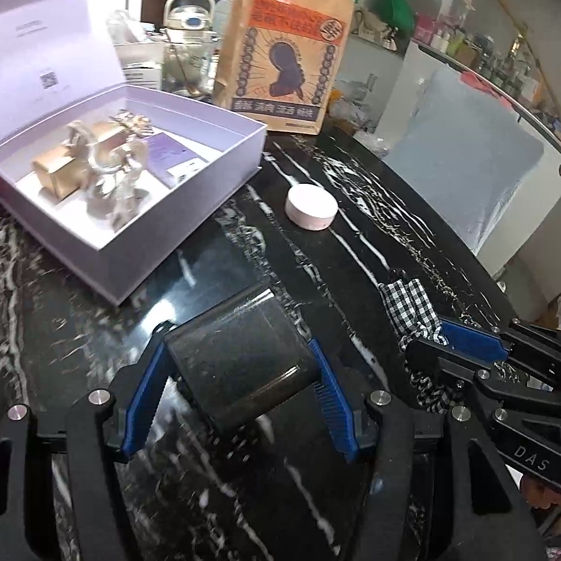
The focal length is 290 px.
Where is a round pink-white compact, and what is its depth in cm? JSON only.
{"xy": [310, 206], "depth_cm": 26.2}
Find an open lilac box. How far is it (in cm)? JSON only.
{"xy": [124, 190], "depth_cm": 21.7}
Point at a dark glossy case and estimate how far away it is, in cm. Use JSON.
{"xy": [241, 361], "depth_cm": 9.4}
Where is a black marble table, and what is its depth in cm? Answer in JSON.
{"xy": [286, 490], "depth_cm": 13.5}
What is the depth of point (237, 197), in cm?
28.7
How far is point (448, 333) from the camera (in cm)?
14.0
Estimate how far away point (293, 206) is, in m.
0.263
